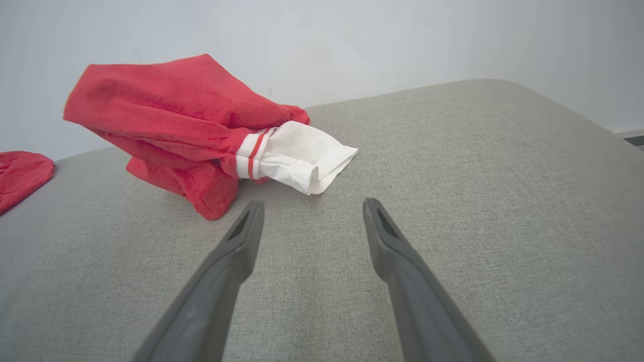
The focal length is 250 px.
How much distance separates the camera from the garment at [186, 125]? -> approx. 18.1cm
Checking: how far is the spot at pixel [446, 130] from the garment at [186, 125]? -> approx. 28.3cm
Is the spot at pixel [446, 130] nearer to the camera than the spot at pixel [131, 39], or the other way round? -> the spot at pixel [446, 130]
Work out how far the spot at pixel [539, 296] is from the camera's viewpoint. -> approx. 15.6cm
The spot at pixel [359, 347] or the spot at pixel [263, 289]: which one is farther away from the camera? -> the spot at pixel [263, 289]
From the camera, how far is the spot at pixel [291, 173]? -> approx. 20.7cm
